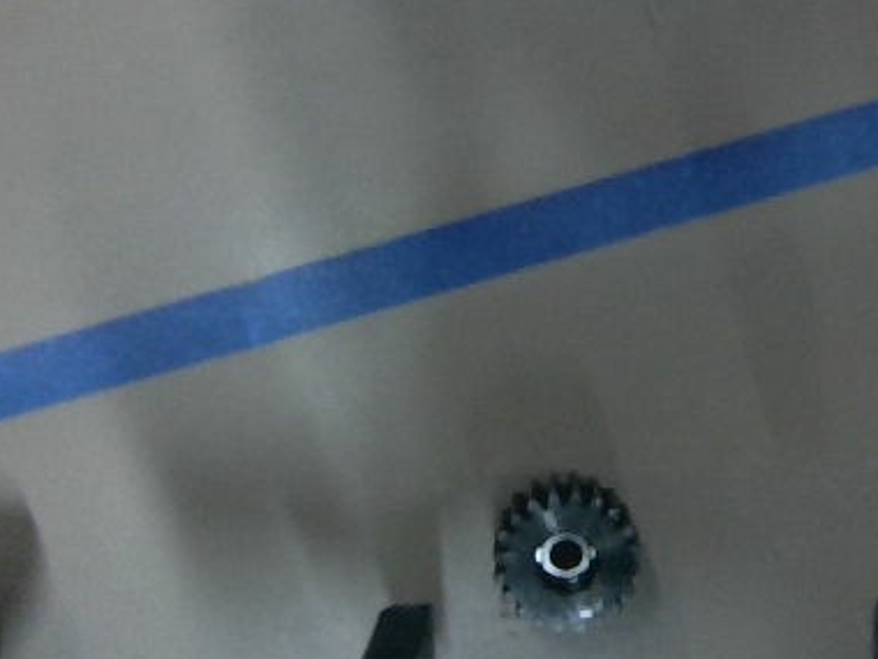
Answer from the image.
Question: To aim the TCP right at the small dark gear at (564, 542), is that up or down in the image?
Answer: up

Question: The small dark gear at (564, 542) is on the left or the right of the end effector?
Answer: left

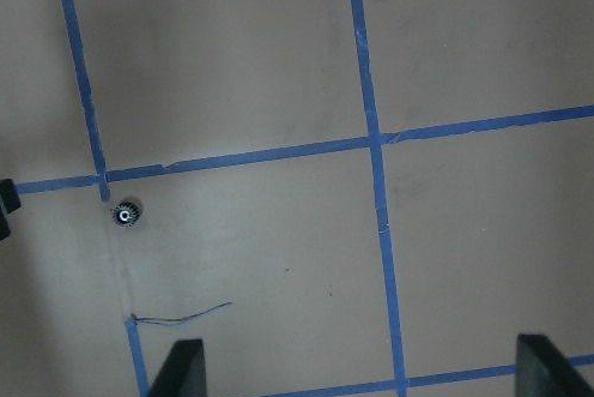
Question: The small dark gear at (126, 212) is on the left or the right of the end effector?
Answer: left

